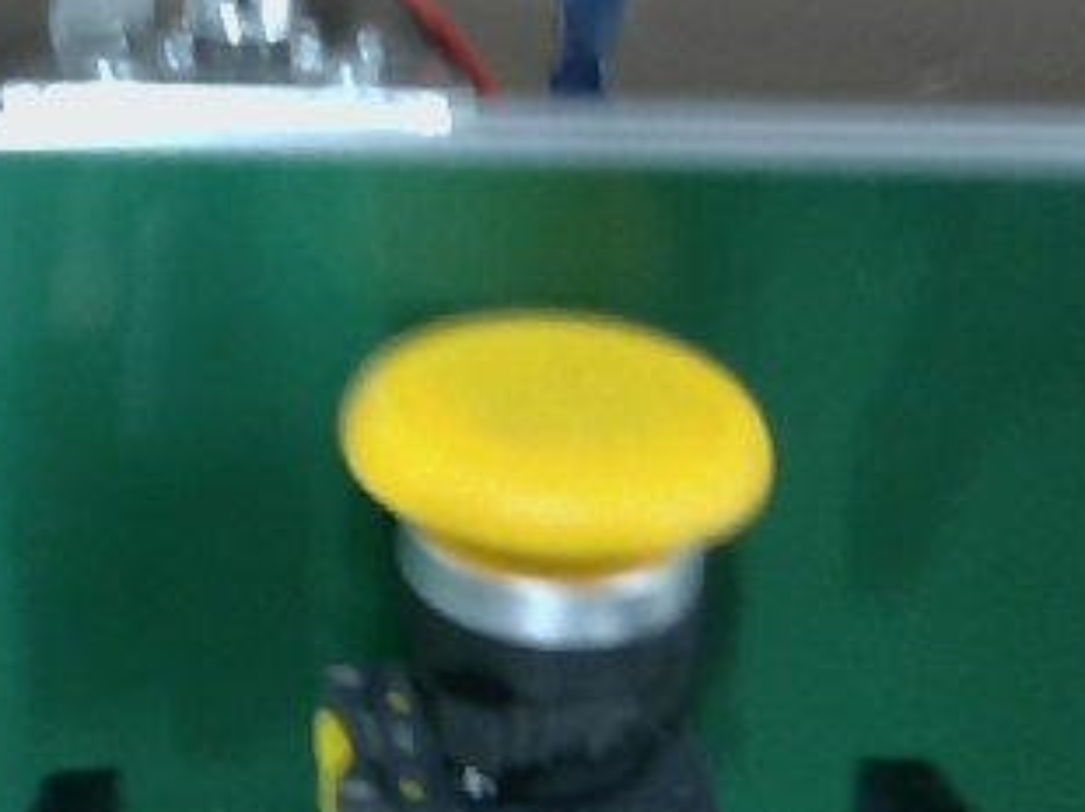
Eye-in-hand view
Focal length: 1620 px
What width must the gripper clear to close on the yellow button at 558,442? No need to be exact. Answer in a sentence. The width of the yellow button at 558,442 is 1 in.
